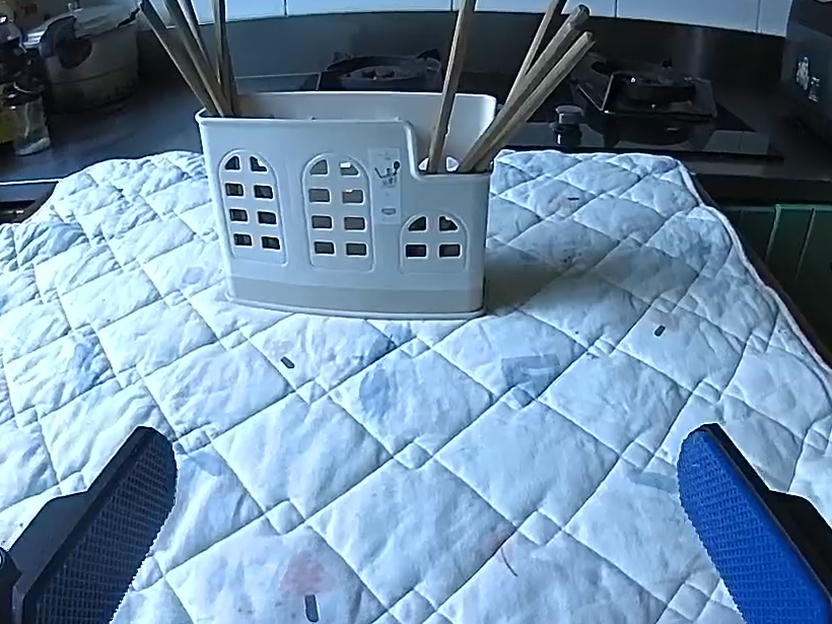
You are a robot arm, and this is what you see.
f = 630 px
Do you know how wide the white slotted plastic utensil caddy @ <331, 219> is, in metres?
0.186
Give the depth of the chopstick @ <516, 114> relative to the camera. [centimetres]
34.9
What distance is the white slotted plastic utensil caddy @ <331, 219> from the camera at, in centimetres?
40.5
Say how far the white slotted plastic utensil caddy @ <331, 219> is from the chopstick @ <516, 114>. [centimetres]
13.9
